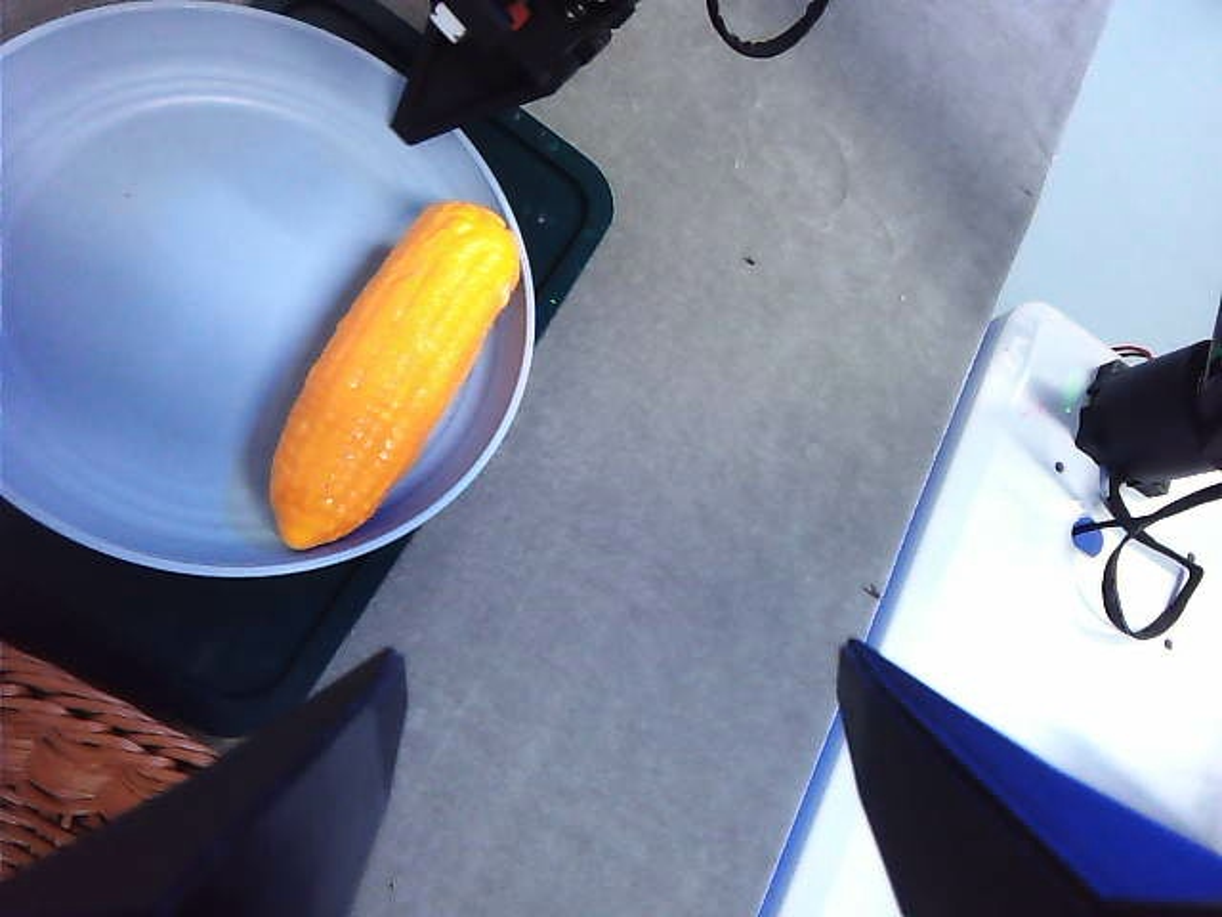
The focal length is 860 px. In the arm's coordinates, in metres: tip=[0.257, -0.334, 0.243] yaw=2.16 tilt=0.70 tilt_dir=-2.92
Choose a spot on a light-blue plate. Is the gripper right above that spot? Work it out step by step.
Light-blue plate: pixel (155, 230)
Spot straight below the gripper: (461, 701)
Gap right in the picture: about -0.120 m
Gap up in the picture: about 0.166 m
Picture right, in the arm's axes = (cos(yaw), sin(yaw)) = (cos(2.16), sin(2.16)) = (-0.556, 0.831)
Picture up, in the arm's axes = (-sin(yaw), cos(yaw)) = (-0.831, -0.556)
Move = gap right * picture right + gap up * picture up = -0.120 * (-0.556, 0.831) + 0.166 * (-0.831, -0.556) = (-0.071, -0.192) m
New position = tip + move = (0.257, -0.334) + (-0.071, -0.192) = (0.186, -0.526) m
Distance to move = sqrt((-0.071)^2 + (-0.192)^2) = 0.205 m
Lined up (within 0.02 m)? 0.205 >= 0.02, so no
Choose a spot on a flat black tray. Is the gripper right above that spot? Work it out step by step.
Flat black tray: pixel (193, 633)
Spot straight below the gripper: (461, 701)
Gap right in the picture: about -0.092 m
Gap up in the picture: about 0.023 m
Picture right, in the arm's axes = (cos(yaw), sin(yaw)) = (cos(2.16), sin(2.16)) = (-0.556, 0.831)
Picture up, in the arm's axes = (-sin(yaw), cos(yaw)) = (-0.831, -0.556)
Move = gap right * picture right + gap up * picture up = -0.092 * (-0.556, 0.831) + 0.023 * (-0.831, -0.556) = (0.032, -0.089) m
New position = tip + move = (0.257, -0.334) + (0.032, -0.089) = (0.289, -0.423) m
Distance to move = sqrt(0.032^2 + (-0.089)^2) = 0.095 m
Lined up (within 0.02 m)? 0.095 >= 0.02, so no
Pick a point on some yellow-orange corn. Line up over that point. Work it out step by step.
Yellow-orange corn: pixel (392, 373)
Spot straight below the gripper: (461, 701)
Gap right in the picture: about -0.034 m
Gap up in the picture: about 0.106 m
Picture right, in the arm's axes = (cos(yaw), sin(yaw)) = (cos(2.16), sin(2.16)) = (-0.556, 0.831)
Picture up, in the arm's axes = (-sin(yaw), cos(yaw)) = (-0.831, -0.556)
Move = gap right * picture right + gap up * picture up = -0.034 * (-0.556, 0.831) + 0.106 * (-0.831, -0.556) = (-0.069, -0.087) m
New position = tip + move = (0.257, -0.334) + (-0.069, -0.087) = (0.188, -0.421) m
Distance to move = sqrt((-0.069)^2 + (-0.087)^2) = 0.111 m
Lined up already (within 0.02 m)? 0.111 >= 0.02, so no
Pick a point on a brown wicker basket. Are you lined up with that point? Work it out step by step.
Brown wicker basket: pixel (58, 767)
Spot straight below the gripper: (461, 701)
Gap right in the picture: about -0.117 m
Gap up in the picture: about -0.018 m
Picture right, in the arm's axes = (cos(yaw), sin(yaw)) = (cos(2.16), sin(2.16)) = (-0.556, 0.831)
Picture up, in the arm's axes = (-sin(yaw), cos(yaw)) = (-0.831, -0.556)
Move = gap right * picture right + gap up * picture up = -0.117 * (-0.556, 0.831) + (-0.018) * (-0.831, -0.556) = (0.080, -0.087) m
New position = tip + move = (0.257, -0.334) + (0.080, -0.087) = (0.337, -0.421) m
Distance to move = sqrt(0.080^2 + (-0.087)^2) = 0.118 m
Lined up (within 0.02 m)? 0.118 >= 0.02, so no
